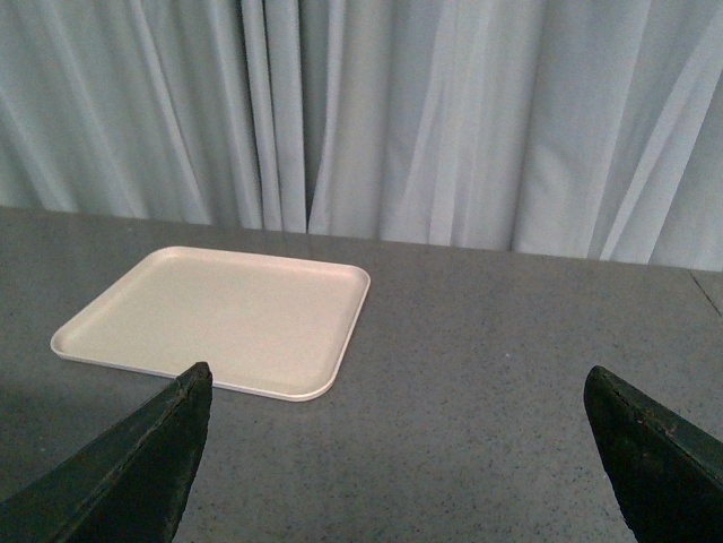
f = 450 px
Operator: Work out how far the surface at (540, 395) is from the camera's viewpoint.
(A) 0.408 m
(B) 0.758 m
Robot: A
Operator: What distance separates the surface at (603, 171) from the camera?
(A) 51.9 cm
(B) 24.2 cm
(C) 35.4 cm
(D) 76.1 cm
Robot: A
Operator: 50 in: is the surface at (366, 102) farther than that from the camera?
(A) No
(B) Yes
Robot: A
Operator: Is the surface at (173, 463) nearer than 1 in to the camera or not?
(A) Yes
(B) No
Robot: B
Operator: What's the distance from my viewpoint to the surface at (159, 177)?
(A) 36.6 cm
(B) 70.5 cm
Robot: B
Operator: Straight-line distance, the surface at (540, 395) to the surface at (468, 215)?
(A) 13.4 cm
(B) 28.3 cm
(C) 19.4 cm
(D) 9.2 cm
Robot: B
